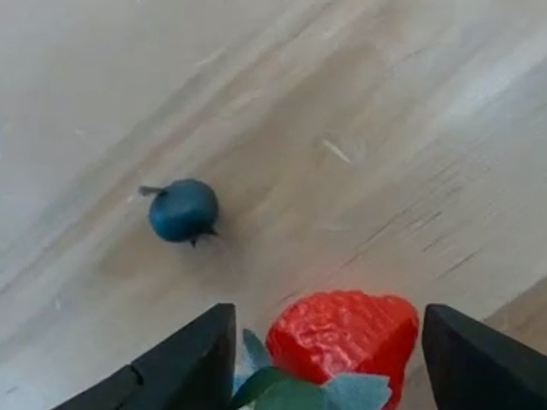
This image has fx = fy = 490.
hey which is nearer the gripper tips, the small dark blue berry or the red toy strawberry?
Answer:
the red toy strawberry
